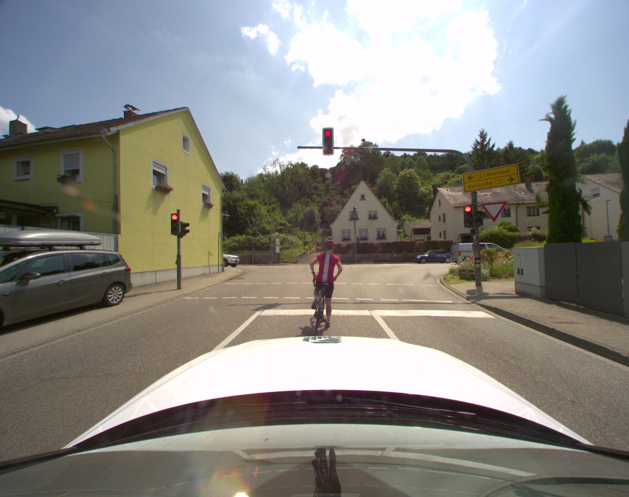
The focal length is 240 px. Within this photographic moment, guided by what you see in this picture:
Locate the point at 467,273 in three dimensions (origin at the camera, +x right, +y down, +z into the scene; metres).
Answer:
(6.67, 1.19, 10.61)

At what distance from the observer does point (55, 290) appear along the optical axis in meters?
5.28

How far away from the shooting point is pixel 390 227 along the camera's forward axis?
34.4 m

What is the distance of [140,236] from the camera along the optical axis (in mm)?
10313

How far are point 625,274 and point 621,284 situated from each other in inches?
7.9

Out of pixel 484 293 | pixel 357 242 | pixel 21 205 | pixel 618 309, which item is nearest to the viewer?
pixel 618 309

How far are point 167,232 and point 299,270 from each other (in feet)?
27.7

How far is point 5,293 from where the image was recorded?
14.7ft

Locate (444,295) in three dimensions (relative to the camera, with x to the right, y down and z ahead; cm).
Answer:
(394, 151, 738)

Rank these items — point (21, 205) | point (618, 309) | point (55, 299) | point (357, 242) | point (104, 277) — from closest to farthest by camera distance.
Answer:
point (618, 309)
point (55, 299)
point (104, 277)
point (21, 205)
point (357, 242)

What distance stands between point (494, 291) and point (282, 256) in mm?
26677

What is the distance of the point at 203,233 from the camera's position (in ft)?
49.3

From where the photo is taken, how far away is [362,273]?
14.2 m

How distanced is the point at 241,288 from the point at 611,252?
34.2ft

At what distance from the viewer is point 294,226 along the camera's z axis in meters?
55.5

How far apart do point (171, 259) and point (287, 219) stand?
4125cm

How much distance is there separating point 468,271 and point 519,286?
11.6 feet

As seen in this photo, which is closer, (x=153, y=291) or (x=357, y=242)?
(x=153, y=291)

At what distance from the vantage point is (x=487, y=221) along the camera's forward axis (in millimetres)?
33039

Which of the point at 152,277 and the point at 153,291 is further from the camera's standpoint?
the point at 152,277

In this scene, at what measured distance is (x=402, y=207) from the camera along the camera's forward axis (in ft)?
230

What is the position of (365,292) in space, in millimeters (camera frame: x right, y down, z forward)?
(1572, 1514, 7931)

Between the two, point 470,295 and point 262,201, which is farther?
point 262,201
